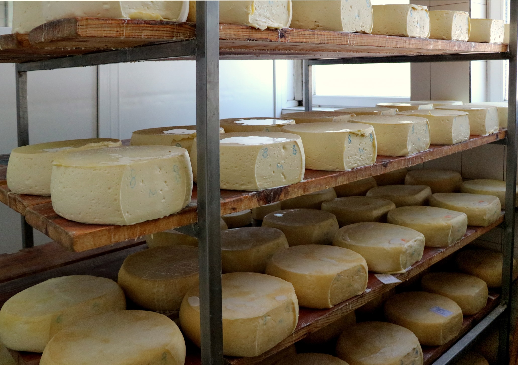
Query: Give me a length estimate for the round cheese wheel at pixel (247, 312).
(A) 0.29 metres (B) 0.53 metres
Result: A
Query: Where along the depth axis is the round cheese wheel at pixel (247, 312), counting from the camera?
(A) 2.56 metres (B) 5.64 metres (C) 3.80 metres (D) 1.72 metres
Result: D
Query: Is it the soft cream colored cheese at pixel (121, 184) or the cheese rind at pixel (321, 273) that's closer to the camera?
(A) the soft cream colored cheese (B) the cheese rind
Result: A
